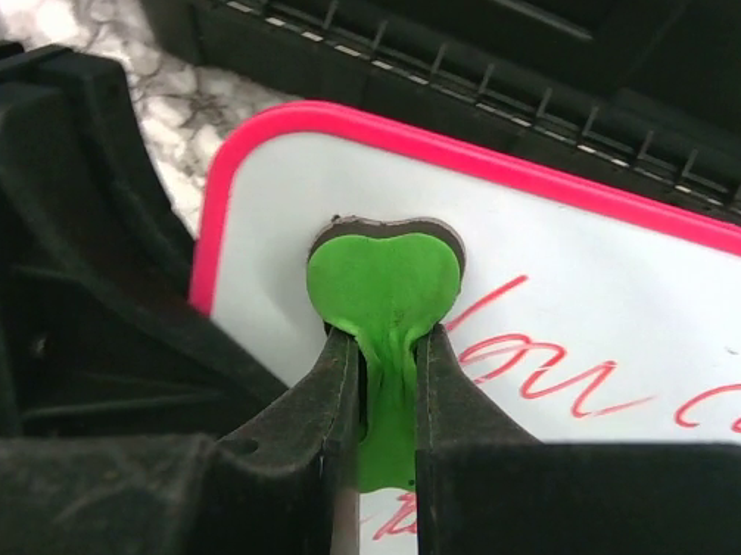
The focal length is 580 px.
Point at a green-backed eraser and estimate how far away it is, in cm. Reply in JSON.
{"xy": [385, 274], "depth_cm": 12.6}
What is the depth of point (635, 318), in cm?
15.6
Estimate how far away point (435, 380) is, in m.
0.109
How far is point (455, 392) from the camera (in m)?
0.103
